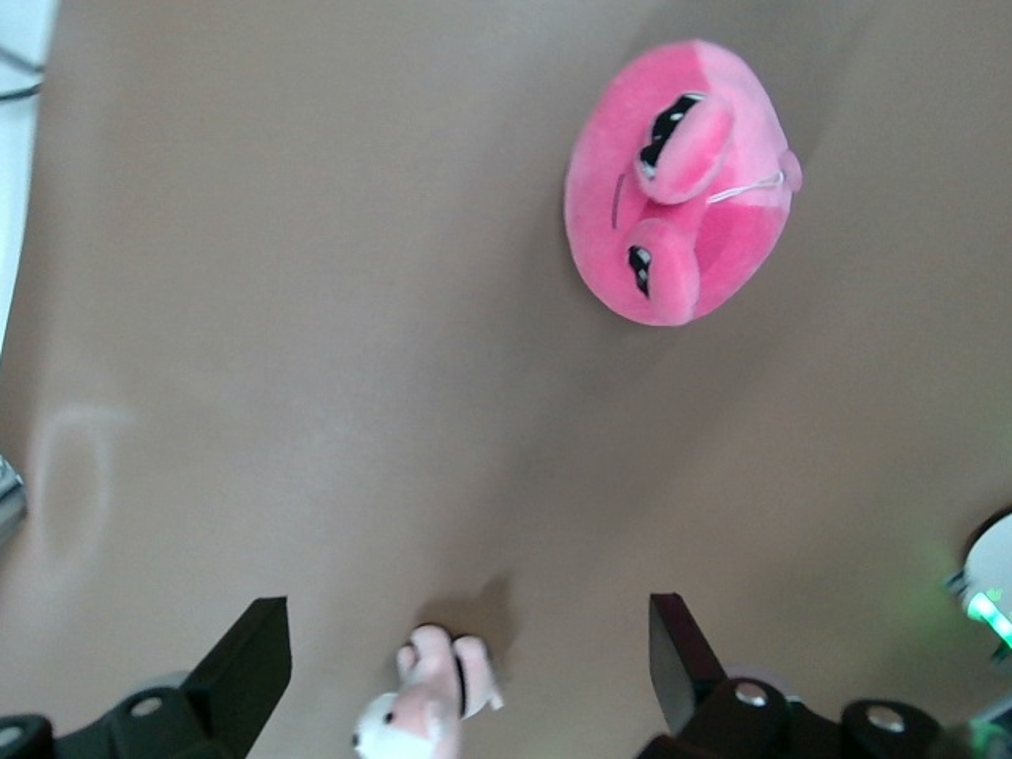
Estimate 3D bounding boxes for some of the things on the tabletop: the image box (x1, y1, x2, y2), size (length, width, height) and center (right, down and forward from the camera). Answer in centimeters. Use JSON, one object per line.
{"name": "pink plush toy", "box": [565, 41, 802, 326], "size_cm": [15.6, 14.7, 18.2], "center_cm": [10.8, -12.8, 40.8]}

